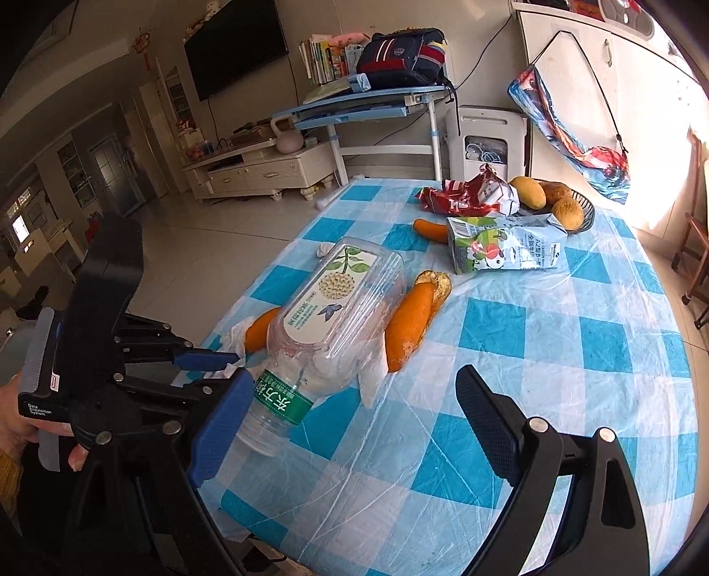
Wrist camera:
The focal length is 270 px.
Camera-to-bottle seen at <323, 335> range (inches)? About 6.1 inches.
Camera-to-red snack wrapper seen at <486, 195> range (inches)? About 11.0 inches.
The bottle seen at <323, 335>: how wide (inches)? About 2.6 inches.
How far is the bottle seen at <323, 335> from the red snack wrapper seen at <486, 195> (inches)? About 10.1 inches.
